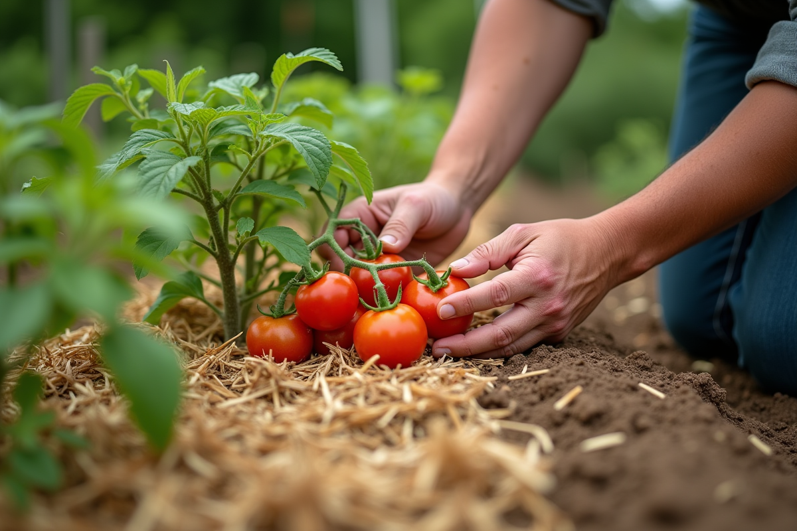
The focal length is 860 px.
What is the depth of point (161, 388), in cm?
49.9
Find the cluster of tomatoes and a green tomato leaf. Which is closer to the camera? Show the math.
Cluster of tomatoes: pixel (358, 322), depth ≈ 67.5 cm
Green tomato leaf: pixel (145, 379), depth ≈ 50.0 cm
Compare the depths: 50.0 < 67.5
Closer to the camera: green tomato leaf
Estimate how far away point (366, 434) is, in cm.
57.4
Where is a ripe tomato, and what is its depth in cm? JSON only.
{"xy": [390, 336], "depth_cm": 65.3}
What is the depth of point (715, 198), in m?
0.724
